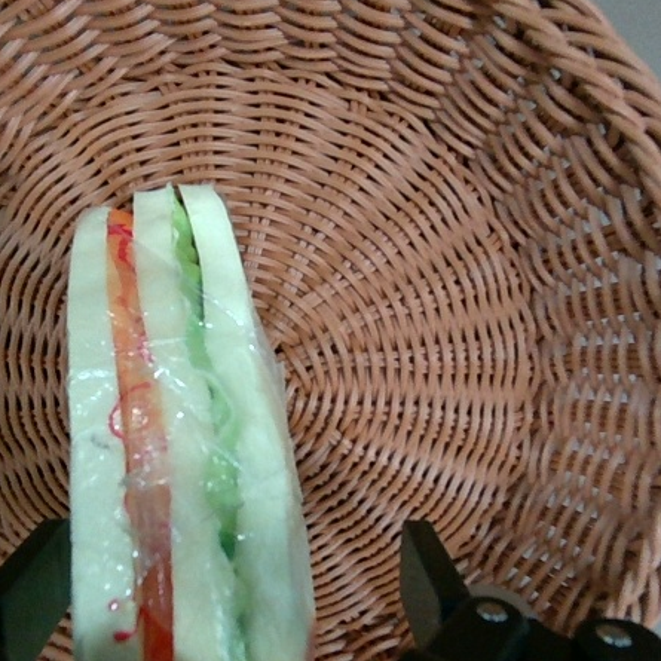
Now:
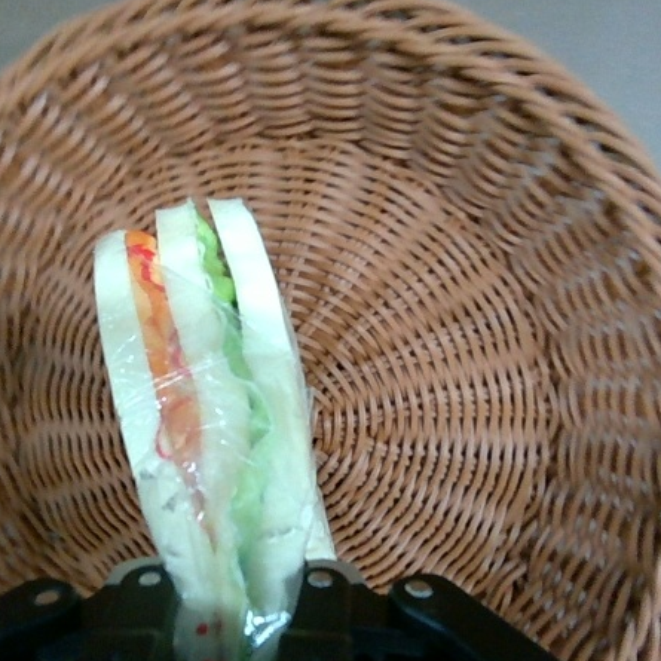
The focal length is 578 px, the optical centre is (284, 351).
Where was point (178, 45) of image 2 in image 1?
out of view
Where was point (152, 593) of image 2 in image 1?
on the gripper
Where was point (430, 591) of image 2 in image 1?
on the gripper
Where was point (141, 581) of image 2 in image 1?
on the gripper
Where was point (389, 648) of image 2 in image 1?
on the gripper
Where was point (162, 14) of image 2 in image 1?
out of view
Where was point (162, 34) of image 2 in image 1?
out of view
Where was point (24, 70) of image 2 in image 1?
out of view
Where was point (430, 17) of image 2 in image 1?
out of view
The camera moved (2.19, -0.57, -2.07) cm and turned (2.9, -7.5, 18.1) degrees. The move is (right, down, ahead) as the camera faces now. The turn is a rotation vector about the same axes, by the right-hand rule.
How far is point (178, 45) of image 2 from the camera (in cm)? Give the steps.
In image 1: out of view, so can't triangulate
Depth ≈ 18.2 cm
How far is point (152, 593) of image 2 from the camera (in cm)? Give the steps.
In image 1: it moves with the camera, so can't triangulate
Depth ≈ 11.4 cm
